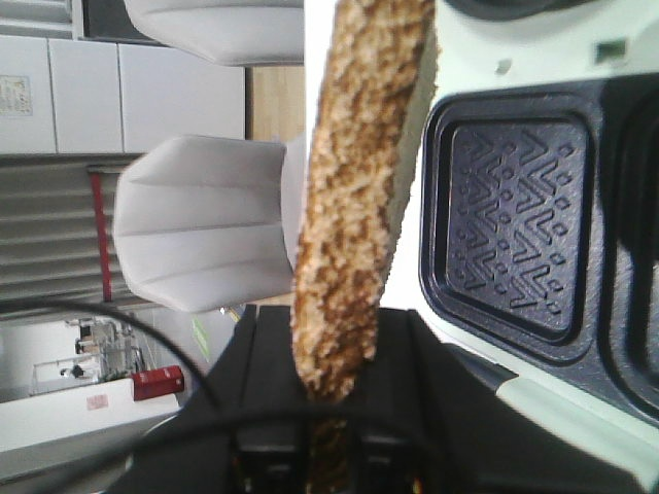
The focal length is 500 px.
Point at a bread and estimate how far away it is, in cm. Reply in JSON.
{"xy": [367, 134], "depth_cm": 7.7}
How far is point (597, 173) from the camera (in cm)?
21.6
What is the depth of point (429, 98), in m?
0.086
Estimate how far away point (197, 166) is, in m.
1.384
